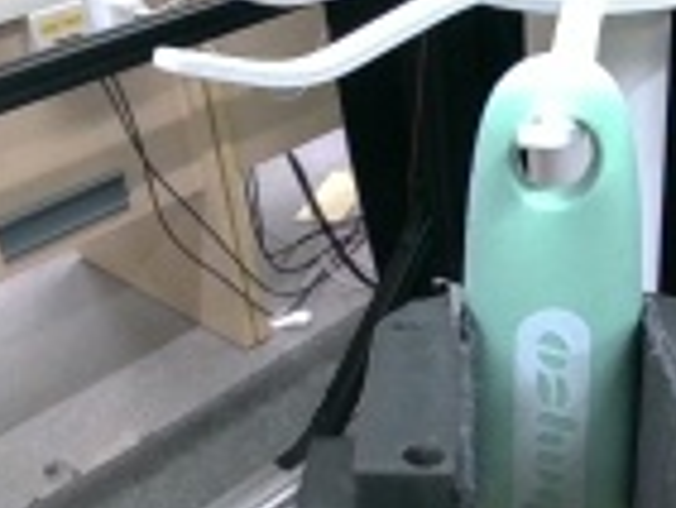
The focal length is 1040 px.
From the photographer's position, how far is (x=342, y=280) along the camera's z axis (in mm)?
2171

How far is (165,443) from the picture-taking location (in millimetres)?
1736

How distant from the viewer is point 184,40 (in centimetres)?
132.7

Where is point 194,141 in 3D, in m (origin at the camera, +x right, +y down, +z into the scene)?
(-0.233, -0.184, 1.781)

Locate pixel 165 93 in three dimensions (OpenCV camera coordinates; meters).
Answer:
(-0.267, -0.252, 1.710)

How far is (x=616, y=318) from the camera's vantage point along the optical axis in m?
0.104

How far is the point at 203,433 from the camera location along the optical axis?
5.745ft

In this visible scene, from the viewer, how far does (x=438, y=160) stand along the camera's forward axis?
1.599m

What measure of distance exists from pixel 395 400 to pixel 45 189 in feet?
5.204

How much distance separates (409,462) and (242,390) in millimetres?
1781

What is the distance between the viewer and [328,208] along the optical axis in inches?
92.13

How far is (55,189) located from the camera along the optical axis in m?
1.625

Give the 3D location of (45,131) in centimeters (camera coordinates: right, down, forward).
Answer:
(-42.0, -17.5, 158.4)

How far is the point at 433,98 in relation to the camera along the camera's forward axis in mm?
1560

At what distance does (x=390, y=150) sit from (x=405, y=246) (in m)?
0.160
